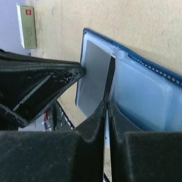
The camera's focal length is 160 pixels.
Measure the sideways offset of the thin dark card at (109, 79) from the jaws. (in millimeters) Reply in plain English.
For the fingers to line up with the thin dark card at (109, 79), the hand should shift 2 mm to the right.

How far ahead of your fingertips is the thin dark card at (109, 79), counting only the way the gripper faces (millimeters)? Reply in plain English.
Along where the gripper points, the separation between its tips and the thin dark card at (109, 79) is 15 mm.

